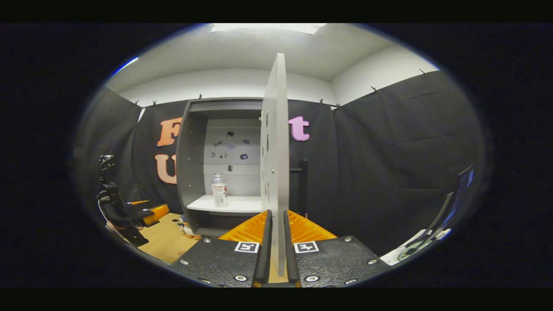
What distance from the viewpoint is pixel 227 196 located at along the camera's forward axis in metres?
0.80

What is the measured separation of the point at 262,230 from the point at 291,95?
79.68 inches

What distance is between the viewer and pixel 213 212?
84.7cm

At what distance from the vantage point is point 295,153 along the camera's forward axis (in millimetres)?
1137

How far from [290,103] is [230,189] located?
3.215ft

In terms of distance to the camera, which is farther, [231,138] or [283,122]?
[231,138]

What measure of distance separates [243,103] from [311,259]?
0.72m

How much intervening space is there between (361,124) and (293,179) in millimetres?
764

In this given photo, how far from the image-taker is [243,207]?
0.61m

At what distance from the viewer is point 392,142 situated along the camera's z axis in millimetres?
691

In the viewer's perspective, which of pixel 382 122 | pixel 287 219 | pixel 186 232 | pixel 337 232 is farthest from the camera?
pixel 337 232

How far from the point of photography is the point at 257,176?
863 millimetres

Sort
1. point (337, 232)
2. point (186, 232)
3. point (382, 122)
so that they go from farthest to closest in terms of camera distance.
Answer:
point (337, 232), point (382, 122), point (186, 232)

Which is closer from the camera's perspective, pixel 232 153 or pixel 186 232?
pixel 186 232

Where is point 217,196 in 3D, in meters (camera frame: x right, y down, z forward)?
(-0.265, 0.191, 0.553)

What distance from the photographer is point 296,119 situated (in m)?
1.17

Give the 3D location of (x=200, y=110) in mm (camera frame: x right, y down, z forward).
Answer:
(-396, -283, 586)

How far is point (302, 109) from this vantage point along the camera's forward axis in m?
1.20

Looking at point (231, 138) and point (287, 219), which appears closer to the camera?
point (287, 219)

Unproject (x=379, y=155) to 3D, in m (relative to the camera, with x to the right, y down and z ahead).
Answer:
(0.738, -0.027, 0.804)

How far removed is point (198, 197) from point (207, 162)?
266 mm

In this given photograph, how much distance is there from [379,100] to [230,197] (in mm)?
1343

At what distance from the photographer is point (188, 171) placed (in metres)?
0.59
